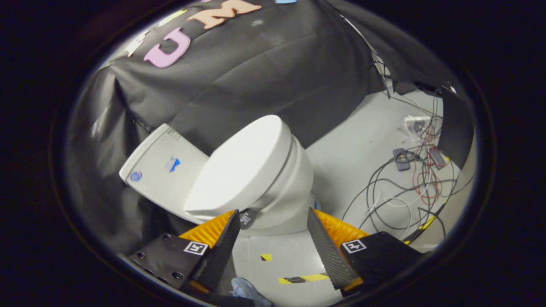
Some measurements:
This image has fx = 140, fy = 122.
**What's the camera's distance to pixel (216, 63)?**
~0.492 m

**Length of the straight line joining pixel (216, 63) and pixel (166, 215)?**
~0.906 m

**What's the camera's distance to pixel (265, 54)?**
~0.495 m

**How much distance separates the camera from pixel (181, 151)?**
~0.517 m

